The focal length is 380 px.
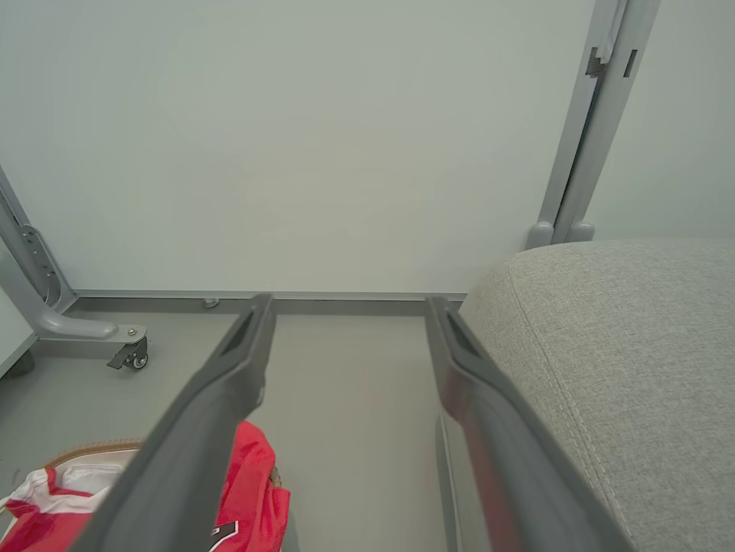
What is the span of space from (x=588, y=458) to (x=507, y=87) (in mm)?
496

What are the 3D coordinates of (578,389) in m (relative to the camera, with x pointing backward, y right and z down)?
(-0.265, 0.143, 0.077)

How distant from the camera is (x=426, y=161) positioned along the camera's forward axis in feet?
1.99

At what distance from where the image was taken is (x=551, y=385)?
27.8 centimetres

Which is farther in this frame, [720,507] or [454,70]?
[454,70]

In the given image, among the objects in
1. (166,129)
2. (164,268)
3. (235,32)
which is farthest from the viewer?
(164,268)

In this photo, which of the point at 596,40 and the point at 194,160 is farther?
the point at 194,160

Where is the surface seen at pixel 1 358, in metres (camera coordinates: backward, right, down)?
(-0.571, -0.622, 0.141)

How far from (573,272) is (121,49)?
25.40 inches

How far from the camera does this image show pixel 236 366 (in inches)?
3.17

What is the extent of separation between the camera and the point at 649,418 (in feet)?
0.76

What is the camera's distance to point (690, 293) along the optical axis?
30.9cm

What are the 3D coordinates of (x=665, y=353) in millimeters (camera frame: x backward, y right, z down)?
(-264, 200, 52)

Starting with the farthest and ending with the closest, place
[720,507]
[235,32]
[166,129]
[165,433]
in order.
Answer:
1. [166,129]
2. [235,32]
3. [720,507]
4. [165,433]

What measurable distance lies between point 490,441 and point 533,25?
0.60 metres

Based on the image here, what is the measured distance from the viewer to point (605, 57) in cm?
52.7

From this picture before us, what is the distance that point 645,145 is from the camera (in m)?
0.59

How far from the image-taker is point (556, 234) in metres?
0.68

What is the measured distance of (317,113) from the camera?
0.56 m

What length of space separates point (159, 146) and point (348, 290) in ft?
1.38

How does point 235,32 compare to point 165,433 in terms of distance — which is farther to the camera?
point 235,32

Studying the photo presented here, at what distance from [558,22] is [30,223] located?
0.94 m

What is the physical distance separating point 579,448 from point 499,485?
215mm
